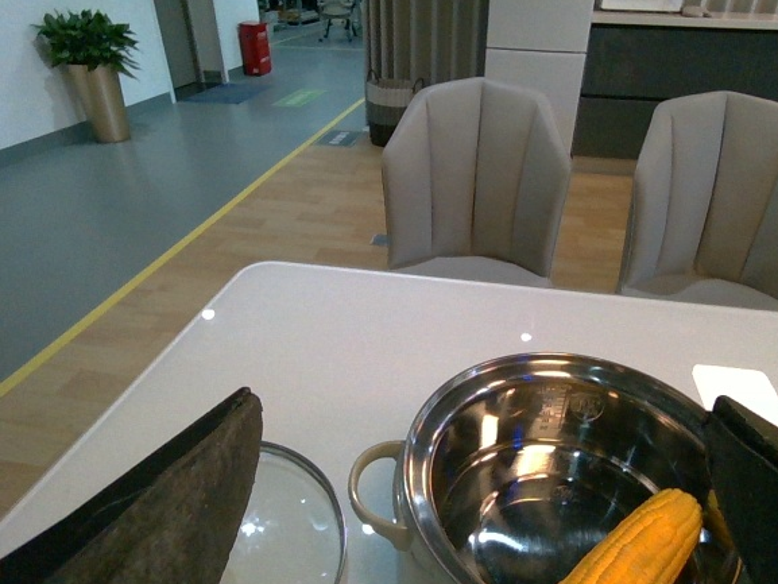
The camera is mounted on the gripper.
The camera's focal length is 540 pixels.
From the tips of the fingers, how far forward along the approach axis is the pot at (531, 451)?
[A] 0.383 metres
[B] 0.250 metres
B

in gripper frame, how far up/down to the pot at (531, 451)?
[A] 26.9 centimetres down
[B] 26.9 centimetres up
A

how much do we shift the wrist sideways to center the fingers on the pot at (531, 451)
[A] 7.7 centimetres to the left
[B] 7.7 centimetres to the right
B

